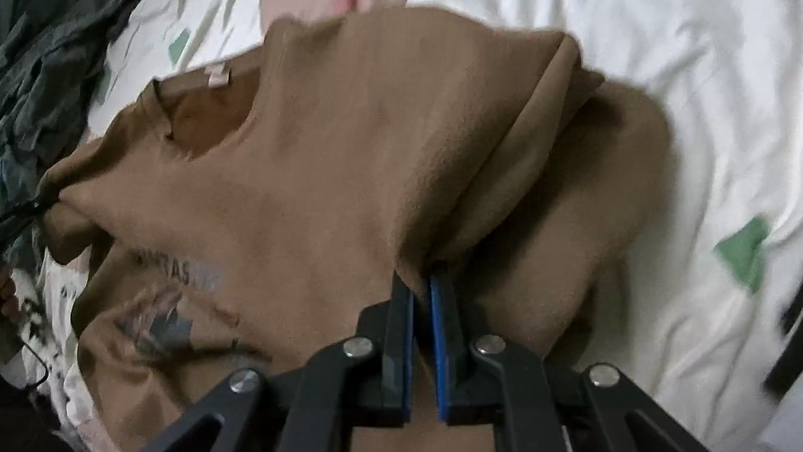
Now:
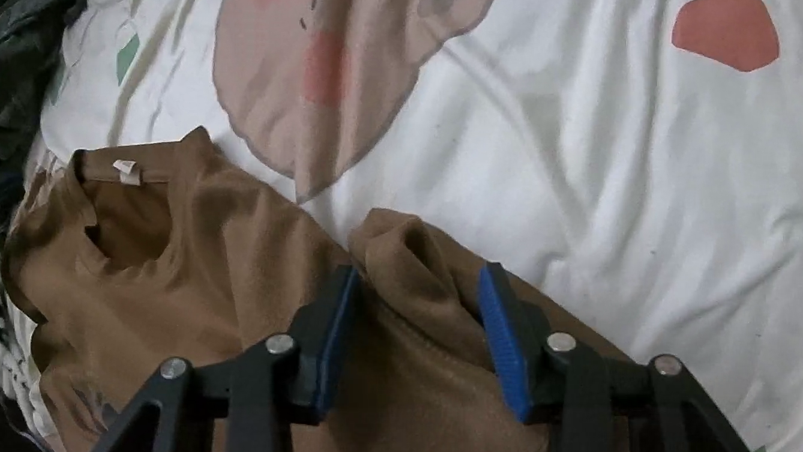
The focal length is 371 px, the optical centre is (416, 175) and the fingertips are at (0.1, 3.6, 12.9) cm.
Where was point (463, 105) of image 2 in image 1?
[438, 2]
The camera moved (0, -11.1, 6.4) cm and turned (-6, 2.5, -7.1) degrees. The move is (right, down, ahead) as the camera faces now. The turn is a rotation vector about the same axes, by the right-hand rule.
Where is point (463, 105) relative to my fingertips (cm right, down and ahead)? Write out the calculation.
Match in image 1: (438, 2)
Lens distortion: too large to triangulate
Estimated depth ≈ 16.1 cm
Right of the camera = (x - centre x) × depth / focal length = (463 - 416) × 16.1 / 371 = 2.0 cm
Down from the camera = (y - centre y) × depth / focal length = (105 - 175) × 16.1 / 371 = -3.0 cm
From the fingertips = (right, down, depth) - fingertips = (2.0, -3.0, 16.1) - (0.1, 3.6, 12.9) = (1.9, -6.6, 3.2) cm
Between the fingers? no
